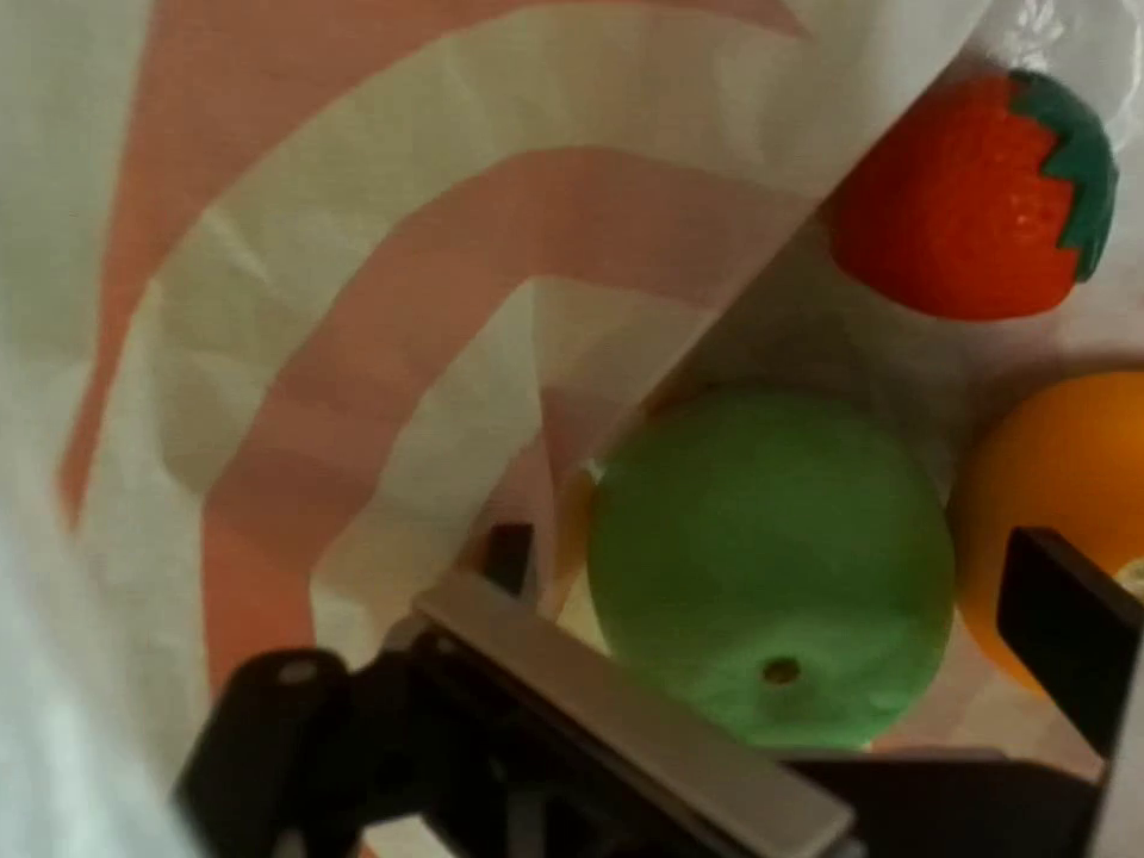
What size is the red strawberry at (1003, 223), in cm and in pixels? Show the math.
Physical size ≈ 4.5 cm
Endpoints: (896, 122), (1071, 288)
Size in the image = √((1071 − 896)² + (288 − 122)²) = 241 px
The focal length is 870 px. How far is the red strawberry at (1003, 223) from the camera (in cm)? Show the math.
Depth = focal length × physical size / size in the image = 870 × 4.5 / 241 = 16.2 cm
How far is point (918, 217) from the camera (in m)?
0.164
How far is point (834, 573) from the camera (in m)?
0.169
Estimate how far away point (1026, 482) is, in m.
0.185
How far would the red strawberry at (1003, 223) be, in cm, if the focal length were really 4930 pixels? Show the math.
Depth = focal length × physical size / size in the image = 4930 × 4.5 / 241 = 92.1 cm
